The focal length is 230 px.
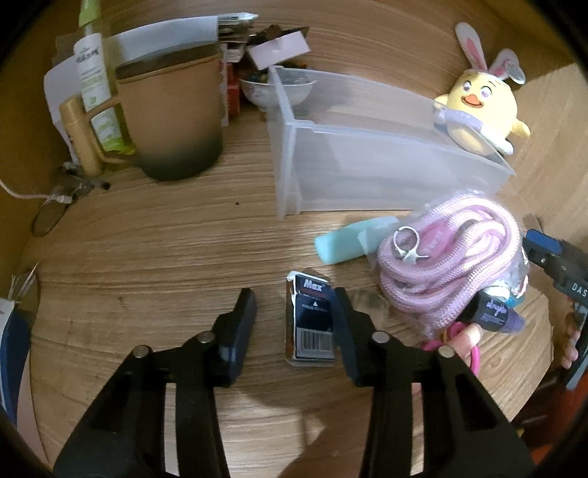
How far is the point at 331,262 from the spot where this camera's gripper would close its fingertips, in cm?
3.3

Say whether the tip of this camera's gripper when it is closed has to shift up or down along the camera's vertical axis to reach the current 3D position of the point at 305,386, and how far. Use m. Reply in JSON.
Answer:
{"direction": "down", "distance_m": 0.045}

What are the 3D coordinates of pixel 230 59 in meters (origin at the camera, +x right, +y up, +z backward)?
(-0.069, 0.196, -0.183)

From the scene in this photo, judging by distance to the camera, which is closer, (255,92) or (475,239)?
(475,239)

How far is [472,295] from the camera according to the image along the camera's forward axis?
0.341 feet

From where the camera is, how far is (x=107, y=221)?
0.488 feet

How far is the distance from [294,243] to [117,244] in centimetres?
14.1

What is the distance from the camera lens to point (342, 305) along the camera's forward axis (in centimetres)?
9.9

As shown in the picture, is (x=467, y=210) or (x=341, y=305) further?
(x=467, y=210)

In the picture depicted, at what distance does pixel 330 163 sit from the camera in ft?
0.436

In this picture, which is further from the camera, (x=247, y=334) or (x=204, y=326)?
(x=204, y=326)

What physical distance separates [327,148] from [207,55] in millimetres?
114

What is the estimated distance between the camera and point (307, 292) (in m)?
0.121

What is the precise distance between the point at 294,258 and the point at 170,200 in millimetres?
115

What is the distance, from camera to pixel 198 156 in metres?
0.175

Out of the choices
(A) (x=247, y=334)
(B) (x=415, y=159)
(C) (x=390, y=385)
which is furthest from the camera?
(B) (x=415, y=159)

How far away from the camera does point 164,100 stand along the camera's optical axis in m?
0.117

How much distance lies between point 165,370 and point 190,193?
150mm

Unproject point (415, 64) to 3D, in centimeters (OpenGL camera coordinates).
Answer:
(22.8, 32.7, -28.5)

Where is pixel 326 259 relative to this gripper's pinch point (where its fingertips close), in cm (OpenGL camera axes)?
(2.1, 2.1, -1.3)

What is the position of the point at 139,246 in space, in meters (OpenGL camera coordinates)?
(-0.116, -0.006, -0.140)

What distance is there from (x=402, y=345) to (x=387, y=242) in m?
0.080

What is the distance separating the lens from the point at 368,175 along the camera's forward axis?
0.148 meters

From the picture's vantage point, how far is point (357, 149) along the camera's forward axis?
0.413 ft

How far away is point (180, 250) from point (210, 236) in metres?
0.024

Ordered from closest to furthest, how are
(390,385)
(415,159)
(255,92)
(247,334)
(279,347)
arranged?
(390,385)
(247,334)
(279,347)
(415,159)
(255,92)

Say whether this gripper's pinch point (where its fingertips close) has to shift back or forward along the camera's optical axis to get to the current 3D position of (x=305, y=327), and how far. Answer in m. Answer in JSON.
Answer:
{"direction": "back", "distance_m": 0.021}
